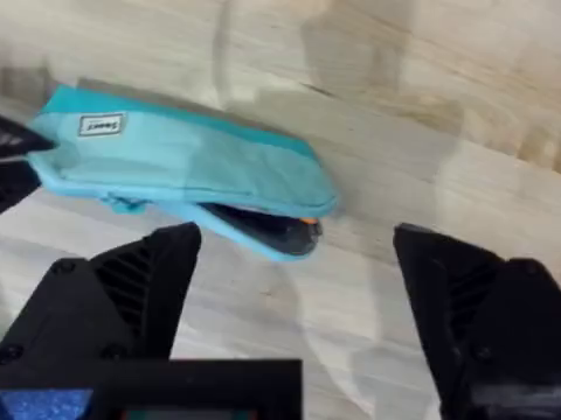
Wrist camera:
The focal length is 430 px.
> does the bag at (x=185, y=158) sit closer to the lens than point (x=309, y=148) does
Yep.
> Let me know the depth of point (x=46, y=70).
348 millimeters from the camera.
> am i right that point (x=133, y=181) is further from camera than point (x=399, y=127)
Nope.
